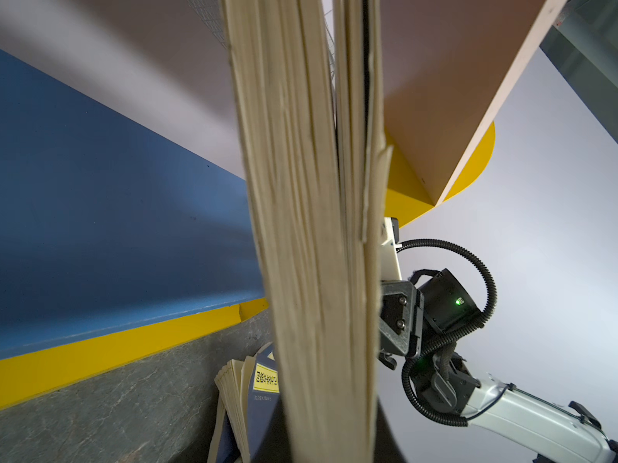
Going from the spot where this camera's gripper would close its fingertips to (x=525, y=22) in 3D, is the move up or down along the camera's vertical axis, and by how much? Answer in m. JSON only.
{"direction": "up", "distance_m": 0.128}

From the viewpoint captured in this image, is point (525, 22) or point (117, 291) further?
point (117, 291)

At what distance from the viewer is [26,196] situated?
0.549 feet

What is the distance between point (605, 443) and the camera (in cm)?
30.5

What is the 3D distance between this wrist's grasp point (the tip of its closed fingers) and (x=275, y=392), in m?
0.024

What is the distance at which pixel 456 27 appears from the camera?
142mm

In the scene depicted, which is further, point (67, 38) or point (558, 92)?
point (558, 92)

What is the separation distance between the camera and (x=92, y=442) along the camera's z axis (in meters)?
0.249

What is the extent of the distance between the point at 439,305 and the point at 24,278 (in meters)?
0.363

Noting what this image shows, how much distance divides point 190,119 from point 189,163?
0.226 meters

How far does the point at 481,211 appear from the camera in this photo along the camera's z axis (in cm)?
70.1

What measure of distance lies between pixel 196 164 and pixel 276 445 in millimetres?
364

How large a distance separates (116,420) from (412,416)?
2.356 ft

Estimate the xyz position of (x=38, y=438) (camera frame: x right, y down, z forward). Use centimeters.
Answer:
(-21.8, 15.6, 22.3)

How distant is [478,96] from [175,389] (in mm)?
420

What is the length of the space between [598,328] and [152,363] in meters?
0.949

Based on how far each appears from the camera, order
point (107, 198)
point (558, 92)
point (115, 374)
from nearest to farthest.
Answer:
point (107, 198) → point (115, 374) → point (558, 92)

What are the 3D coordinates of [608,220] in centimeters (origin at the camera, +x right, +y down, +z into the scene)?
(76.1, -2.7, 62.3)

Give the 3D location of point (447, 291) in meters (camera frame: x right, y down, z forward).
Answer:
(0.173, 0.069, 0.316)

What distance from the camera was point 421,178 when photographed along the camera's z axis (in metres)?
0.391

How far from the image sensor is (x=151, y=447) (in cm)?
28.5

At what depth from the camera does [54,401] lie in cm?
24.1

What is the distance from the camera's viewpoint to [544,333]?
639mm

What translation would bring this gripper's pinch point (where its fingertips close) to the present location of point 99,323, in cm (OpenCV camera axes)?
(-12.9, 0.2, 6.9)

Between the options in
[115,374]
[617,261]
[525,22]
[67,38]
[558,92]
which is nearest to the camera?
[525,22]

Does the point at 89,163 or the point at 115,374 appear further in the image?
the point at 115,374

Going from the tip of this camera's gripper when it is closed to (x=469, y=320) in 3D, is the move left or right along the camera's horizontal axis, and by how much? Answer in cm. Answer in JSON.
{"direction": "right", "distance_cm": 19.7}
